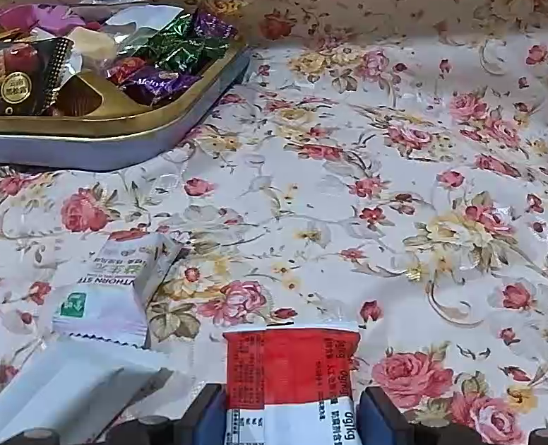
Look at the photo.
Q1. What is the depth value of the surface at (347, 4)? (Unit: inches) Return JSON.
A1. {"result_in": 14.9}

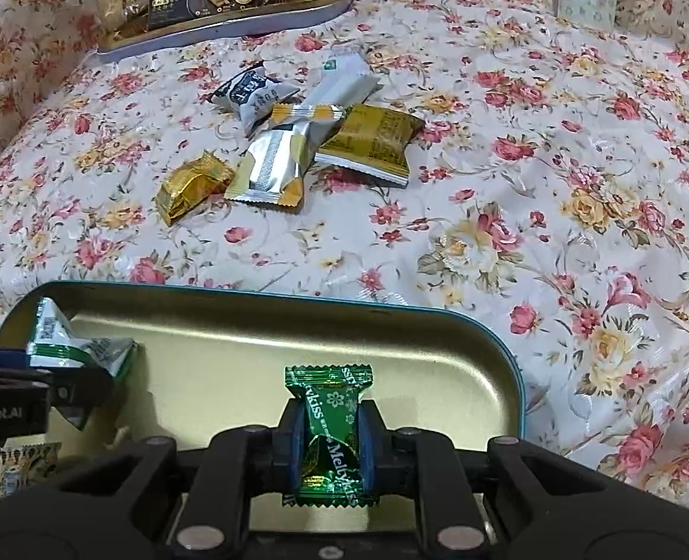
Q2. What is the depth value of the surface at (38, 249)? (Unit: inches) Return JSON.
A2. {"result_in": 10.9}

